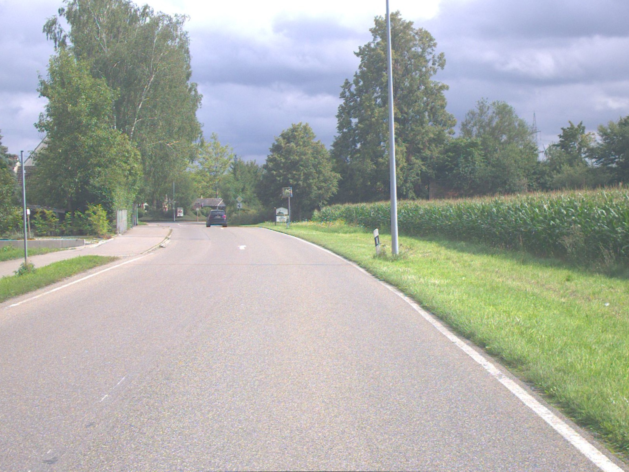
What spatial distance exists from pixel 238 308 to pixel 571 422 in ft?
35.4

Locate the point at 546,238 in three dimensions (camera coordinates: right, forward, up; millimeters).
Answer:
(7508, 43684, -71)

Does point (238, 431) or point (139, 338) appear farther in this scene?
point (139, 338)

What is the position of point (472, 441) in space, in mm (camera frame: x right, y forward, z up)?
(1005, 8593, -1301)

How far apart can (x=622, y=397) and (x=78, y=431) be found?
3955 millimetres

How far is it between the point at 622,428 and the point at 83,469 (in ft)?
11.2

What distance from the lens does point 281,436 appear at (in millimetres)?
8761

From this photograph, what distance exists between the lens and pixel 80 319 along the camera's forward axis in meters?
18.6

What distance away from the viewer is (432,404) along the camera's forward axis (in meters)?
10.3

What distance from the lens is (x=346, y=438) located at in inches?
343

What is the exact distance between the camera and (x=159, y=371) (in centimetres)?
1233

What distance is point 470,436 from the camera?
8819 mm

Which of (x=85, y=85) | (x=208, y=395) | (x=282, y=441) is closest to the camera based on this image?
(x=282, y=441)

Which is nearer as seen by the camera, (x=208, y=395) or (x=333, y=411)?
(x=333, y=411)

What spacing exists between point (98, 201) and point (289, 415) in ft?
227

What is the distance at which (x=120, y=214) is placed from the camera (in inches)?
2701

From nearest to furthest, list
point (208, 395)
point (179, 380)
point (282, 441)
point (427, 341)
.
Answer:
point (282, 441) → point (208, 395) → point (179, 380) → point (427, 341)

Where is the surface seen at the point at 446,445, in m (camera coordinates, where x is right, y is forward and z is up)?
(0.82, 8.45, -1.30)

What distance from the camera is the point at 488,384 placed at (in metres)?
11.4

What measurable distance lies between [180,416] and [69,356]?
4358 millimetres

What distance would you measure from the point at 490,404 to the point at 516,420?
86 cm

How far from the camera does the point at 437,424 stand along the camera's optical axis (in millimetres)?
9311
